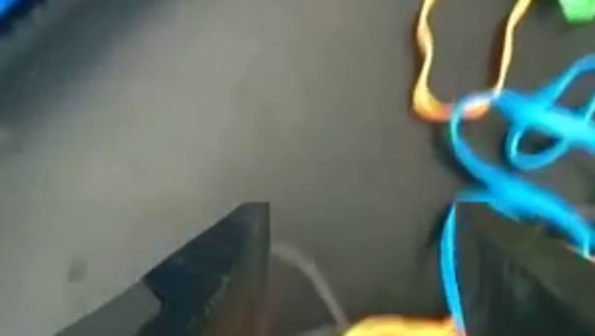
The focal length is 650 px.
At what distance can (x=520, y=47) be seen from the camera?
20.8 cm

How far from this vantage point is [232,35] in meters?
0.195

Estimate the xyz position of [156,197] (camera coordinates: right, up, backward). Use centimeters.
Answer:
(-4.0, -0.8, -18.5)

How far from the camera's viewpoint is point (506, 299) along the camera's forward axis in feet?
0.254

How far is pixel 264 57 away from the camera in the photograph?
0.641 ft

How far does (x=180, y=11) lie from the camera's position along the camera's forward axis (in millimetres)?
194

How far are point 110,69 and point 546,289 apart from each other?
0.482 ft

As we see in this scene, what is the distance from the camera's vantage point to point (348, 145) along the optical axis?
0.195 m

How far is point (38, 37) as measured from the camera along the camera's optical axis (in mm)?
186

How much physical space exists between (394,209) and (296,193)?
0.030 meters

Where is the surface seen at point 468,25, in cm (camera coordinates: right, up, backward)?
(5.5, 4.6, -20.7)

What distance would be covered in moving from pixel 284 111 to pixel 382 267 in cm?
5.4

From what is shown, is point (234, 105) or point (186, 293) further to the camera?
point (234, 105)

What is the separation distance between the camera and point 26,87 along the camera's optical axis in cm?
18.4

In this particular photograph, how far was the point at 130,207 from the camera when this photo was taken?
184mm

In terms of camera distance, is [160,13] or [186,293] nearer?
[186,293]

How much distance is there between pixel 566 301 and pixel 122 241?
0.135 m

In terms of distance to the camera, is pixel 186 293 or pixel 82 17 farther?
pixel 82 17

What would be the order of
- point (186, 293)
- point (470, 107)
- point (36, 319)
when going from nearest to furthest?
point (186, 293), point (36, 319), point (470, 107)

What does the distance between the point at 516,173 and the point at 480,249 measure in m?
0.120

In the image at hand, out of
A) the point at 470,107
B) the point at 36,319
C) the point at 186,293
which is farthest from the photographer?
the point at 470,107

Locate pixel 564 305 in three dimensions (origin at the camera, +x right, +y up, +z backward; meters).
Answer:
(0.029, -0.015, -0.071)

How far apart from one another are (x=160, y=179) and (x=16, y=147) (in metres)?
0.041
